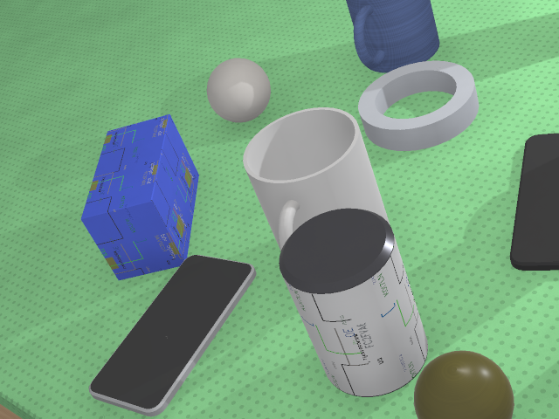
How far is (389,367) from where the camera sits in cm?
53.8

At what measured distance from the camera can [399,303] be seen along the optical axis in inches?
20.48

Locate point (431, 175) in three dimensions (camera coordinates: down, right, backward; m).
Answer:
(-0.029, 0.129, -0.715)

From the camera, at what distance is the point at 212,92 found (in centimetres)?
84.2

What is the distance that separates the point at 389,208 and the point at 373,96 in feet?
0.457

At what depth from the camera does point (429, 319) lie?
1.954ft

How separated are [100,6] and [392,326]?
2.920 feet

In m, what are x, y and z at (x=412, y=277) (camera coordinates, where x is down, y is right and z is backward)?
(0.051, 0.100, -0.631)

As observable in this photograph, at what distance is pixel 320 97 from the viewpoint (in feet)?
2.839

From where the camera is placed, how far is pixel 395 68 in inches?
33.59

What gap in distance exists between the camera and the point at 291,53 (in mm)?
956

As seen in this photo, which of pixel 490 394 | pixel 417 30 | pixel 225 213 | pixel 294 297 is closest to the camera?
pixel 490 394

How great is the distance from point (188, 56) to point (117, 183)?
35.9cm

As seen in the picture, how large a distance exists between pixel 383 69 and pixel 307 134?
0.762ft

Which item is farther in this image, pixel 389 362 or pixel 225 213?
pixel 225 213

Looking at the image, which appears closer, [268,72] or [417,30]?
[417,30]

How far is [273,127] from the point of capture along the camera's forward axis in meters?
0.649
